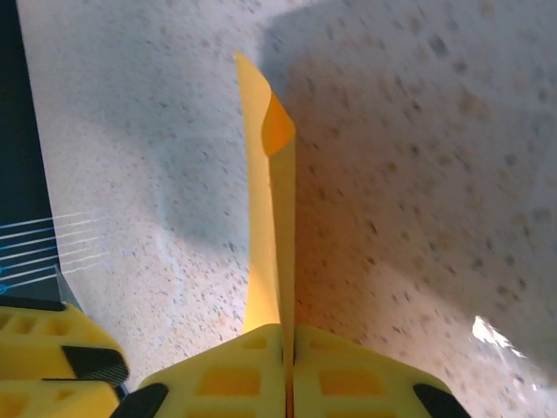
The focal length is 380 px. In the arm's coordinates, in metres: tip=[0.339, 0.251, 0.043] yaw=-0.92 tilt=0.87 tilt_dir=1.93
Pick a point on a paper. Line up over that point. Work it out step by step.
Paper: at (268, 124)
Going straight down, the gripper lands at: (377, 296)
Offset right in the picture ≈ -0.036 m
Offset up in the picture ≈ 0.052 m
Picture right, in the arm's axes = (cos(yaw), sin(yaw)) = (cos(-0.92), sin(-0.92)) = (0.606, -0.796)
Picture up, in the arm's axes = (-sin(yaw), cos(yaw)) = (0.796, 0.606)
Move = offset right * picture right + offset up * picture up = -0.036 * (0.606, -0.796) + 0.052 * (0.796, 0.606) = (0.020, 0.060) m
Target = tip + move = (0.339, 0.251) + (0.020, 0.060) = (0.359, 0.311) m
Length of the move = sqrt(0.020^2 + 0.060^2) = 0.063 m
Lined up to begin with (within 0.02 m)? 0.063 >= 0.02, so no
